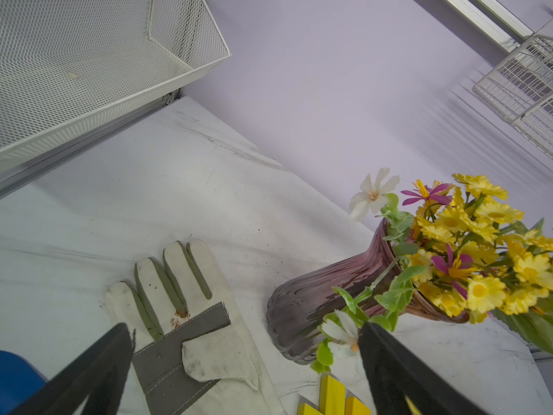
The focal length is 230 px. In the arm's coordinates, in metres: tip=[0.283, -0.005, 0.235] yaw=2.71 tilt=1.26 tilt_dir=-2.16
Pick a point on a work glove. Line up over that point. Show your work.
Work glove: at (204, 344)
Spot straight below the gripper: (153, 397)
Gap right in the picture ≈ 0.045 m
Gap up in the picture ≈ 0.049 m
Picture right, in the arm's axes = (cos(yaw), sin(yaw)) = (cos(2.71), sin(2.71)) = (-0.908, 0.418)
Picture up, in the arm's axes = (-sin(yaw), cos(yaw)) = (-0.418, -0.908)
Move = gap right · picture right + gap up · picture up = 0.045 · (-0.908, 0.418) + 0.049 · (-0.418, -0.908) = (-0.061, -0.026) m
New position = tip + move = (0.283, -0.005) + (-0.061, -0.026) = (0.222, -0.031) m
Distance to move = √((-0.061)² + (-0.026)²) = 0.066 m
Lined up to begin with (within 0.02 m)? 0.066 ≥ 0.02, so no
